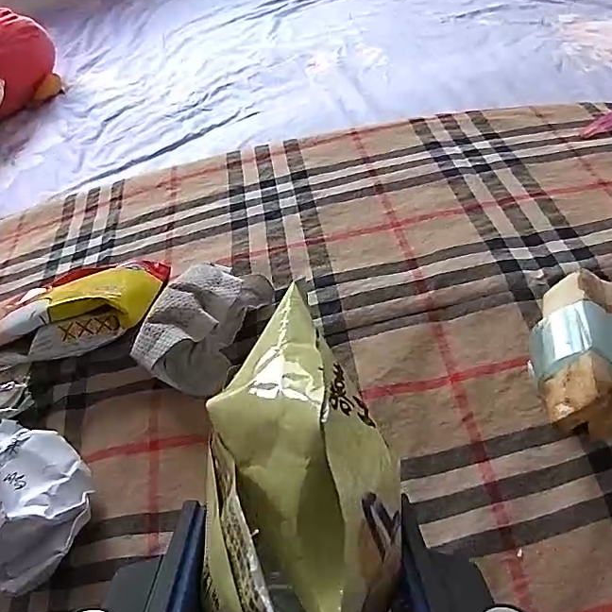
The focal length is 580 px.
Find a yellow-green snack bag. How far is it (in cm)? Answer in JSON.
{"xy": [304, 498], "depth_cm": 8.5}
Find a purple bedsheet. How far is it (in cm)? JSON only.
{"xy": [341, 21], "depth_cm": 95.8}
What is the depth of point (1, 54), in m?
0.89
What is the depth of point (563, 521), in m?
0.15
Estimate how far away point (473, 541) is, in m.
0.15
